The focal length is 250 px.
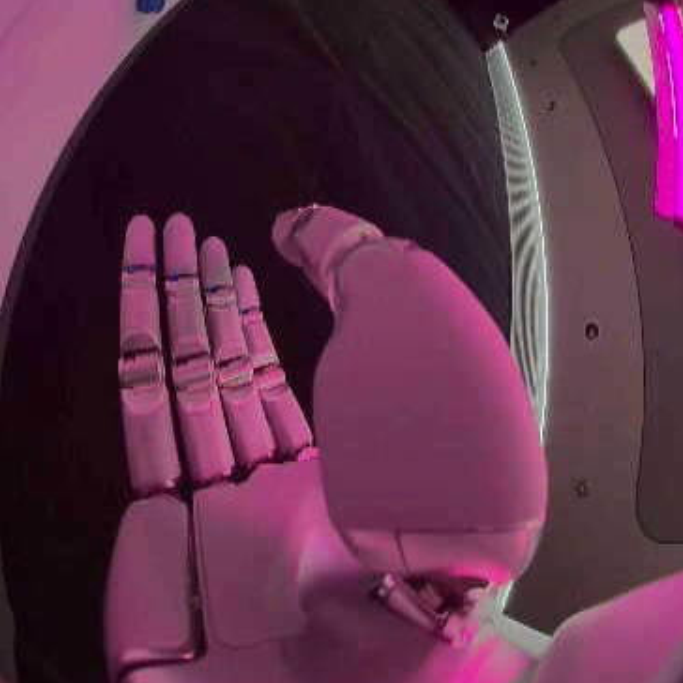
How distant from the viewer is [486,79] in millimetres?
1418

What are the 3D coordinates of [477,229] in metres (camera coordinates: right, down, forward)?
(0.696, -0.434, 1.134)

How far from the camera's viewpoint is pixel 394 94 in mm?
756

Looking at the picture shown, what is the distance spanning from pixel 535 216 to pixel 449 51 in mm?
999

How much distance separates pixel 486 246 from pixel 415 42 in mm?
919

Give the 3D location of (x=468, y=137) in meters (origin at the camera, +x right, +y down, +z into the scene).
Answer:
(0.713, -0.865, 1.112)

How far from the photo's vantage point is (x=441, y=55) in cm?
99.9

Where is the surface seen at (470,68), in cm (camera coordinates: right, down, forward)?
(94.2, -148.2, 122.8)

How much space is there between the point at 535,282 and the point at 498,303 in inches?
13.18

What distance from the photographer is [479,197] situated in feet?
3.809

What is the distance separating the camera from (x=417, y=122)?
2.753 ft

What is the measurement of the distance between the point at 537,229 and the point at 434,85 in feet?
3.223

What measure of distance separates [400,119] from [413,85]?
0.234 m

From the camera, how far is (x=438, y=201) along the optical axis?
915 mm

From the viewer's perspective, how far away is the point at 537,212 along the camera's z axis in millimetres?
1293

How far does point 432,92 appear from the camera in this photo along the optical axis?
36.01 inches

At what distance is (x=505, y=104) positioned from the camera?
1401 millimetres

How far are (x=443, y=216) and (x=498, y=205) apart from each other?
73.5 cm
